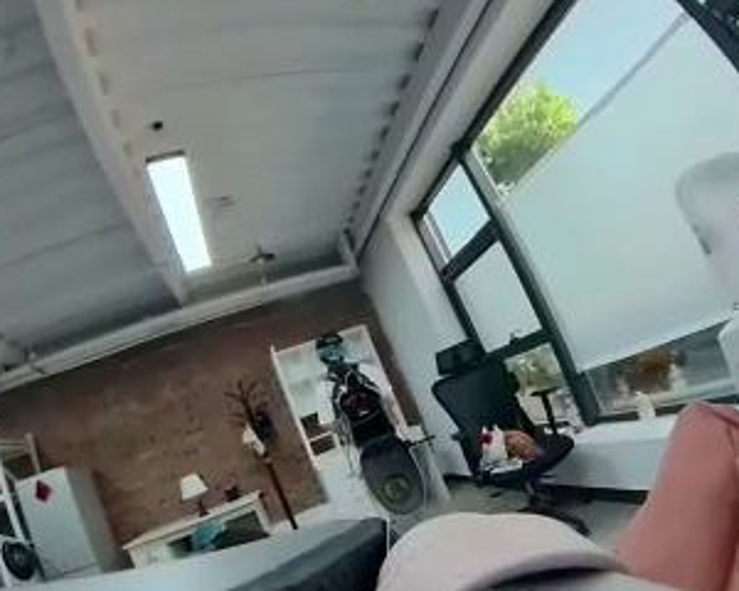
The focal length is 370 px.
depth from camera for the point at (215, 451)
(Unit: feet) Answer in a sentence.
Relative to the camera, the point at (215, 451) sits at a depth of 10.9ft.
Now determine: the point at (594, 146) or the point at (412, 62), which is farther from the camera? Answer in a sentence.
Of the point at (594, 146) and the point at (412, 62), the one with the larger depth is the point at (412, 62).
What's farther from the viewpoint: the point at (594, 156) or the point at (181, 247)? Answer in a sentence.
Of the pair the point at (594, 156) and the point at (181, 247), the one farther out is the point at (181, 247).
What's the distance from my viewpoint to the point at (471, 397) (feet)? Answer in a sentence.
The camera sees the point at (471, 397) at a depth of 7.4ft.
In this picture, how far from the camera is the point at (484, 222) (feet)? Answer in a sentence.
From the viewpoint of this photo, the point at (484, 222) is 9.2ft away.
